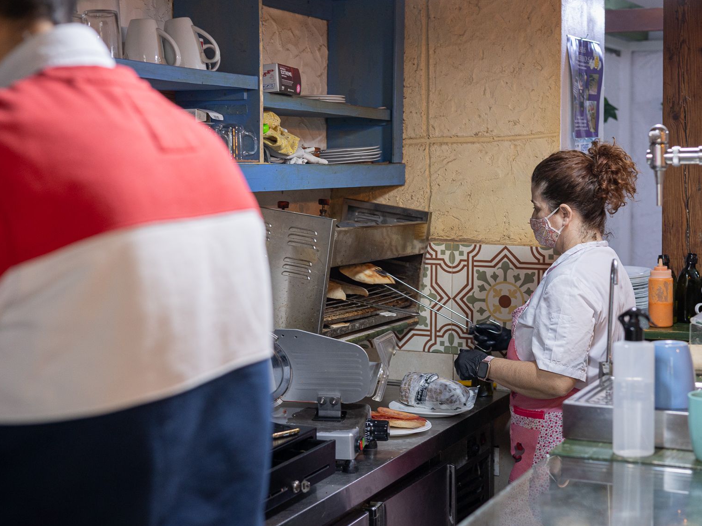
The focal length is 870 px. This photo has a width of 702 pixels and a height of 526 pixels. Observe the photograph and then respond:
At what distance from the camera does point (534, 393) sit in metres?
2.92

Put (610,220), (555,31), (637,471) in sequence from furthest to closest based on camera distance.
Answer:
(610,220) > (555,31) > (637,471)

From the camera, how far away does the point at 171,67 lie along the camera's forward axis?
8.79ft

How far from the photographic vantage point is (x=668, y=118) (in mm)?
4258

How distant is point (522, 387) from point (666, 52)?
2.20 meters

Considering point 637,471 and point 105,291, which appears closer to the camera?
point 105,291

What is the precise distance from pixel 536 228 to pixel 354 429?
979mm

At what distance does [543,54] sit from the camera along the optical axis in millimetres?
3731

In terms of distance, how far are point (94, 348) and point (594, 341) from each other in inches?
88.4

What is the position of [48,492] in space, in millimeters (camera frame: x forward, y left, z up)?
(895, 311, -236)

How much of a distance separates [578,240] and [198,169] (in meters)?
2.17

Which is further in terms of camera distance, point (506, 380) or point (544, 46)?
point (544, 46)

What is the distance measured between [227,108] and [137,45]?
50 centimetres

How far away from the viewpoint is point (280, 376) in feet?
9.62

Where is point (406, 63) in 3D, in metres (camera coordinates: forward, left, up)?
(4.06, -0.26, 0.93)

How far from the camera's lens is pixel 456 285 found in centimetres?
396

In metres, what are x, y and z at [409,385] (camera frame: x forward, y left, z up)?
(3.38, -0.23, -0.48)

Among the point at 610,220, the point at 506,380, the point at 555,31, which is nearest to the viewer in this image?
the point at 506,380

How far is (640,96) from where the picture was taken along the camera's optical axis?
8.84 metres

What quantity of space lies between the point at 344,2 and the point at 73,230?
132 inches

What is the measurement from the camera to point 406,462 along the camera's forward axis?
9.39ft

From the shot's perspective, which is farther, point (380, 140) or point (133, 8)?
point (380, 140)

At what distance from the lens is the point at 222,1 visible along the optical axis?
3.16 meters
